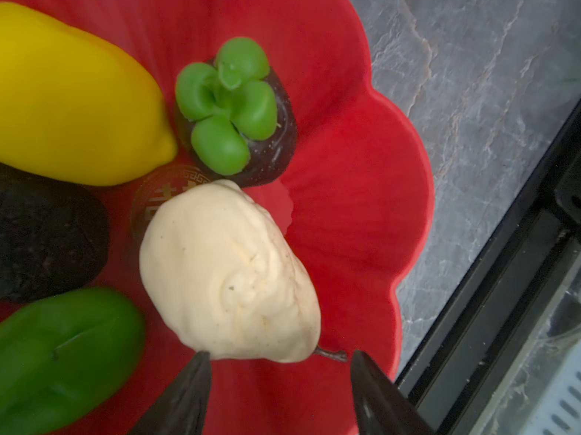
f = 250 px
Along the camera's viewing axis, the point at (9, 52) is 83 millimetres out.
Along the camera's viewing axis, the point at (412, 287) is 170 millimetres out.
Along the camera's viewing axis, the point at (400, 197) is 123 millimetres out.
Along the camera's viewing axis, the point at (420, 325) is 170 millimetres out.
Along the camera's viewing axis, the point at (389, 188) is 126 millimetres out.
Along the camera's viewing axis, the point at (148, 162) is 116 millimetres out.
